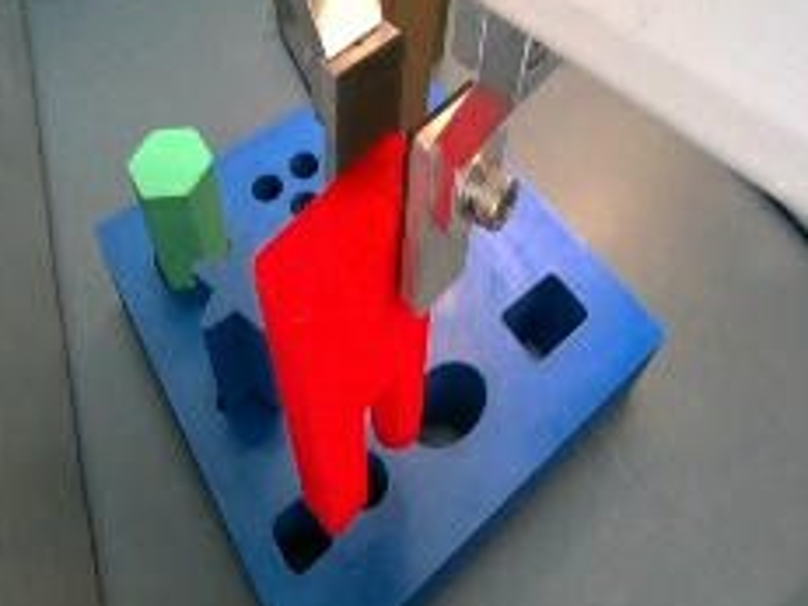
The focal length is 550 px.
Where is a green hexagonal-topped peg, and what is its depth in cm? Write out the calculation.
Position in the image: (169, 201)
Edges: (143, 219), (217, 196)
Size in pixels = sqrt((217 - 143)^2 + (219 - 196)^2) = 77 px
Physical size ≈ 3.6 cm
Depth = focal length * physical size / size in pixels = 550 * 3.6 / 77 = 25.7 cm
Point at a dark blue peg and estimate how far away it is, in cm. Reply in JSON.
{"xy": [243, 359], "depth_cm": 25.1}
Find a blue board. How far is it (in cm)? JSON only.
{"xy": [568, 394], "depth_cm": 27.4}
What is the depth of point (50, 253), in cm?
35.9
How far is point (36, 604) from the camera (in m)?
0.245
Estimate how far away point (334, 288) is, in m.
0.128
